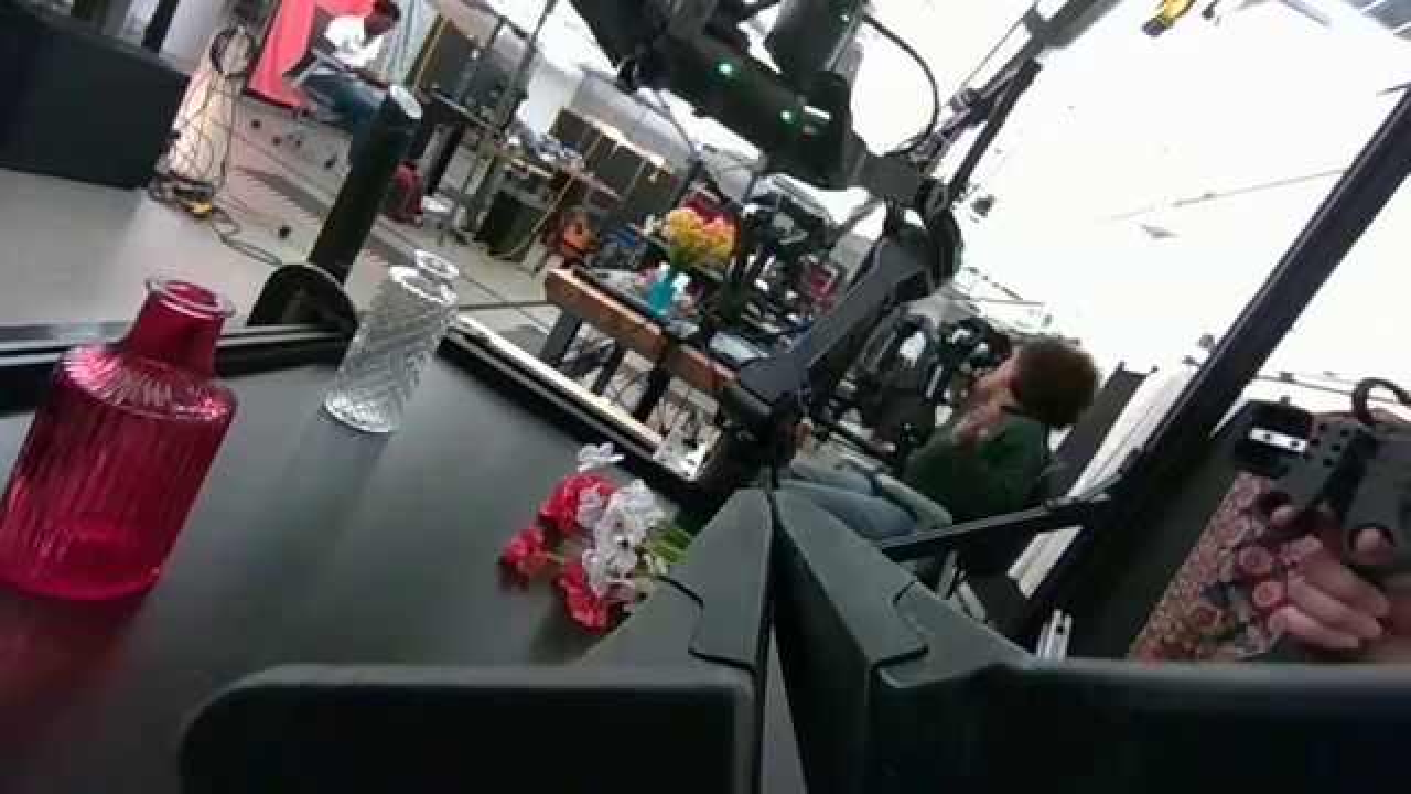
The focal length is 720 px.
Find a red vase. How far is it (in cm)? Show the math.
Pixel: (135, 415)
Opposite edges: (58, 594), (190, 285)
Size in pixels = sqrt((190 - 58)^2 + (594 - 285)^2) = 336 px
True size ≈ 13.3 cm
Distance = focal length * true size / size in pixels = 720 * 13.3 / 336 = 28.5 cm
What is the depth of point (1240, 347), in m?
0.703
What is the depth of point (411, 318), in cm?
51.7
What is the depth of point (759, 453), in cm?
76.4
